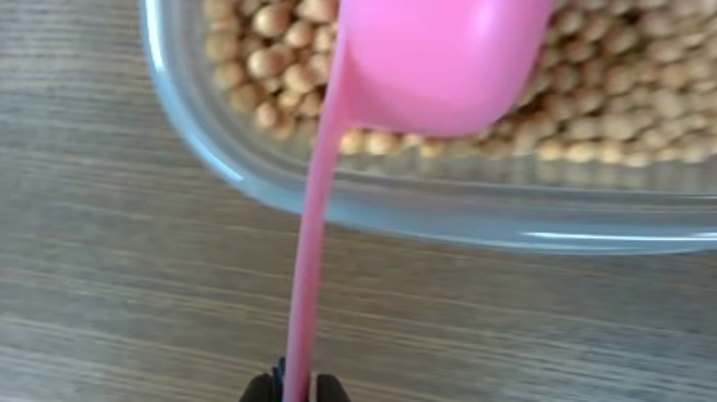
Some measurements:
> Compare pixel (70,379) with pixel (244,44): which one is closer to the camera?
pixel (244,44)
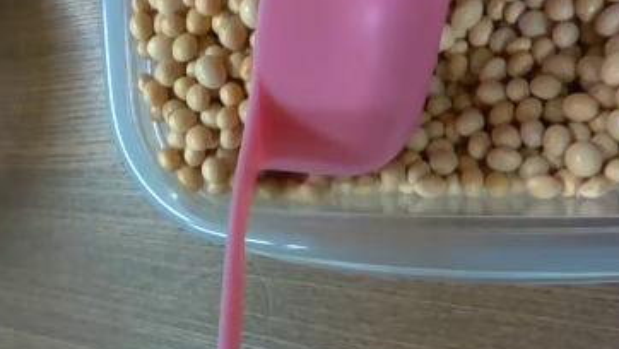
> Compare pixel (98,166) with pixel (223,132): which one is closer to the camera?
pixel (223,132)
